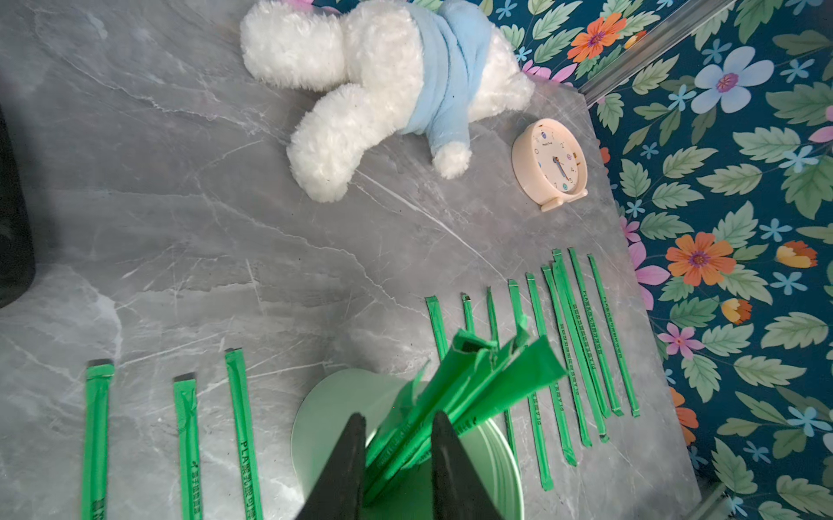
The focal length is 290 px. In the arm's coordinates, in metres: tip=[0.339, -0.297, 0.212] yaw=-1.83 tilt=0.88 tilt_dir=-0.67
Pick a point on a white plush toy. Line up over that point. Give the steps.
White plush toy: pixel (382, 90)
Spot straight below the gripper: (308, 386)
Gap right in the picture ≈ 0.029 m
Gap up in the picture ≈ 0.242 m
Picture right, in the arm's axes = (cos(yaw), sin(yaw)) = (cos(-1.83), sin(-1.83)) = (-0.256, -0.967)
Picture up, in the arm's axes = (-sin(yaw), cos(yaw)) = (0.967, -0.256)
Move = gap right · picture right + gap up · picture up = 0.029 · (-0.256, -0.967) + 0.242 · (0.967, -0.256) = (0.227, -0.090) m
Target = tip + move = (0.339, -0.297) + (0.227, -0.090) = (0.566, -0.387) m
Length of the move = √(0.227² + (-0.090)²) = 0.244 m
Lined up before moving (within 0.02 m)? 0.244 ≥ 0.02, so no
